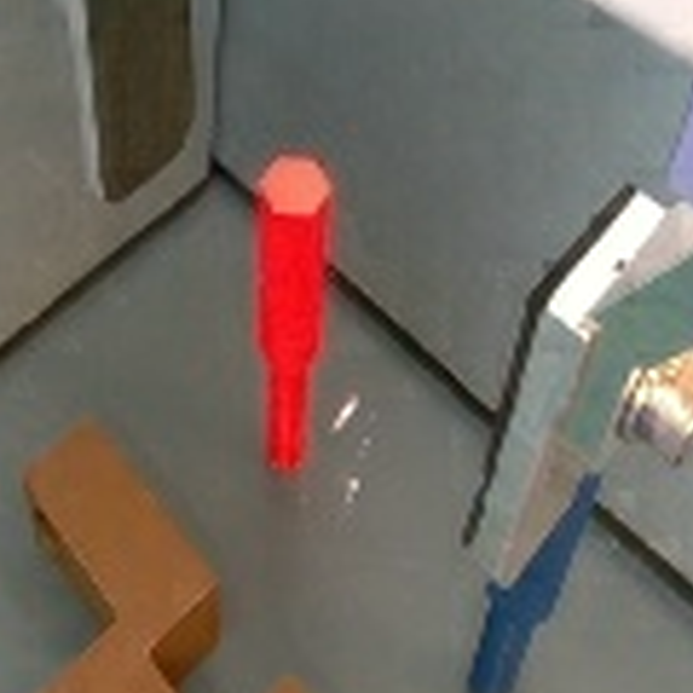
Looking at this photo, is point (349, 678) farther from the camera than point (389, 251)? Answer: no
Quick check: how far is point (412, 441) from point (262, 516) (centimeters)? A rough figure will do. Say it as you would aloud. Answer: seven centimetres
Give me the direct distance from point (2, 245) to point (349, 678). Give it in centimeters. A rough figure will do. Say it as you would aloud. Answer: nineteen centimetres
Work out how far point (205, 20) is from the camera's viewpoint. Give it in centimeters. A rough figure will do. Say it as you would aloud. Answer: forty centimetres
